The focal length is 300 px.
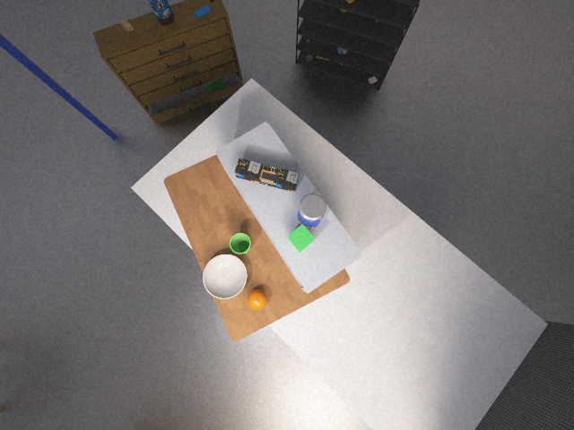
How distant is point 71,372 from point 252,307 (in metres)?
1.52

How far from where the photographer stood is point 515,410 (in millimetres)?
828

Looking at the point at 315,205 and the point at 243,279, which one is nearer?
the point at 315,205

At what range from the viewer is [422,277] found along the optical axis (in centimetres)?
99.0

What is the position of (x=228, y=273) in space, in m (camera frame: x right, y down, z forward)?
(-0.196, 0.196, 0.988)

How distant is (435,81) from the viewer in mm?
2145

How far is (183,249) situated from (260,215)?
1215mm

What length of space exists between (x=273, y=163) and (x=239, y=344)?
1.29 meters

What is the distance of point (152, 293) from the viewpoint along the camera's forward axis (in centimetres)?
181.3

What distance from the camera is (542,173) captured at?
6.510 ft

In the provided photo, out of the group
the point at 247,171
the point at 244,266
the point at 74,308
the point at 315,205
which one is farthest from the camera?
the point at 74,308

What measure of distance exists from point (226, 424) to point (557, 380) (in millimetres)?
1545

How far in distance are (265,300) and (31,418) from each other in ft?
5.83

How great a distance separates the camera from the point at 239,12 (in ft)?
7.50

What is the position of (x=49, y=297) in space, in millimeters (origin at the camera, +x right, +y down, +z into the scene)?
(-1448, 506, 1809)

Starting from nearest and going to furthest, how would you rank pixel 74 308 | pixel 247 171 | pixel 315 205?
1. pixel 315 205
2. pixel 247 171
3. pixel 74 308

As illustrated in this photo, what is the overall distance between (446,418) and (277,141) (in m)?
0.98

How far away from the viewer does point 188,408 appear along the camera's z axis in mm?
1670

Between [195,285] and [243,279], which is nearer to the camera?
[243,279]

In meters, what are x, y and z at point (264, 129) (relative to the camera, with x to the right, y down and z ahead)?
(-0.069, -0.257, 0.889)

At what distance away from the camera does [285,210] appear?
83.3 centimetres

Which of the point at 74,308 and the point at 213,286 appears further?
the point at 74,308

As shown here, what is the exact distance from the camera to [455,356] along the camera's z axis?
0.94 m
